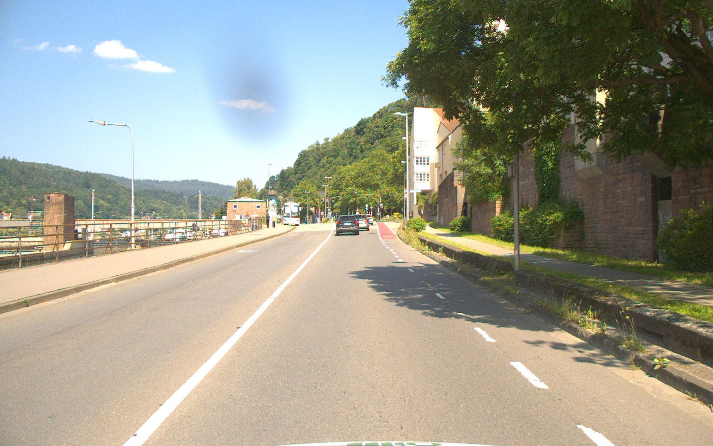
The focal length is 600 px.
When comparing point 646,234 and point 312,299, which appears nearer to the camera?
point 312,299

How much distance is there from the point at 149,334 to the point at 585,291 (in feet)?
21.2

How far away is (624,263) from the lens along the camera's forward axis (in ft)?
46.1

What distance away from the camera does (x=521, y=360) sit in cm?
644

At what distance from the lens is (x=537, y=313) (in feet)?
31.7

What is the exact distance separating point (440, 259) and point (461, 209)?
23.7m

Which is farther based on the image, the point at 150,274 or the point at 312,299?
the point at 150,274

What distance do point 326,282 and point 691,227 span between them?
26.1 ft

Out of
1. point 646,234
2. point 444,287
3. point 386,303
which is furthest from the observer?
point 646,234

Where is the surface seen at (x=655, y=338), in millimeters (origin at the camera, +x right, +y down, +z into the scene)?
(3396, 1314, 6953)

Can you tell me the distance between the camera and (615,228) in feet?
64.0

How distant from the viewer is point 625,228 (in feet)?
61.4

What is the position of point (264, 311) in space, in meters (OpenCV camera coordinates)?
(-1.62, 1.44, 9.87)

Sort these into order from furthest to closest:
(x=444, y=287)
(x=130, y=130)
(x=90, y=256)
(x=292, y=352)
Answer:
(x=130, y=130)
(x=90, y=256)
(x=444, y=287)
(x=292, y=352)

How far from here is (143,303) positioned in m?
11.1

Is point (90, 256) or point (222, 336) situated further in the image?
point (90, 256)

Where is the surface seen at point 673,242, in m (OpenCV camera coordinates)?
(6.97, 0.48, 13.44)

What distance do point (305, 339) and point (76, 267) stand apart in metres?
12.3

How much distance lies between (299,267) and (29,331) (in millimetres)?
9180

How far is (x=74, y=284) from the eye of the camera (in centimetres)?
1385

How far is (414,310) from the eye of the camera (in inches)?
385

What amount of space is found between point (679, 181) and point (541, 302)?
8146 mm

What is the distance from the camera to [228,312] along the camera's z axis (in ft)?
31.9
